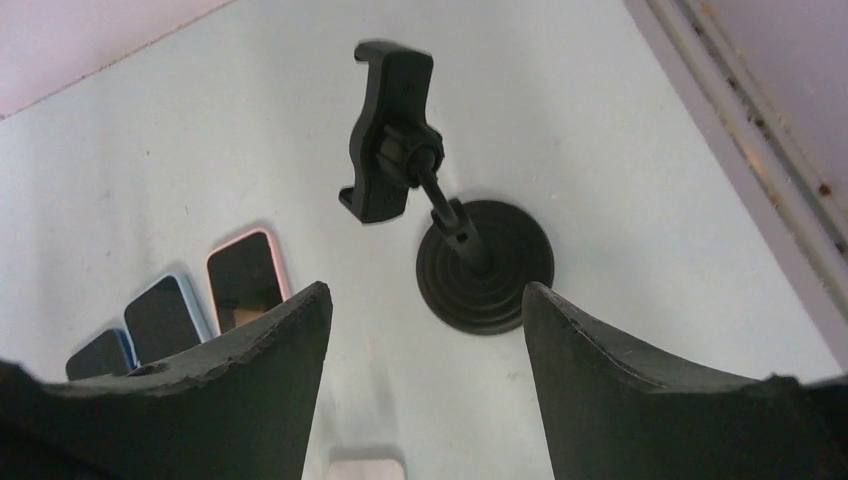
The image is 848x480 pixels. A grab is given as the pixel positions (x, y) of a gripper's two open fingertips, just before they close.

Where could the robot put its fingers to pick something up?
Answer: [[341, 216], [472, 121]]

